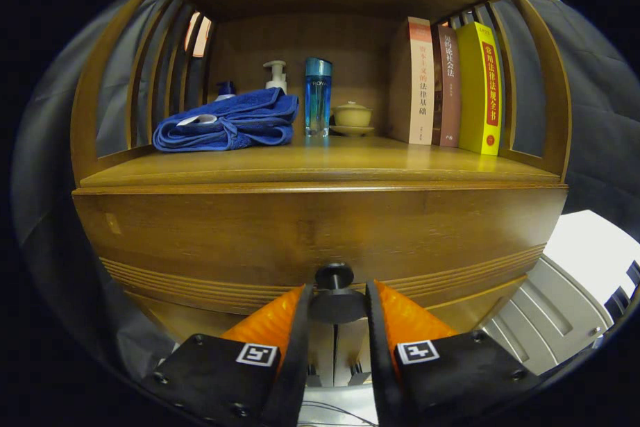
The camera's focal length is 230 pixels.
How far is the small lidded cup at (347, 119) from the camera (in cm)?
44.8
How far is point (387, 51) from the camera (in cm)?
42.6
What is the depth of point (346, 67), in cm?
44.2
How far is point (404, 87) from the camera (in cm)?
35.4
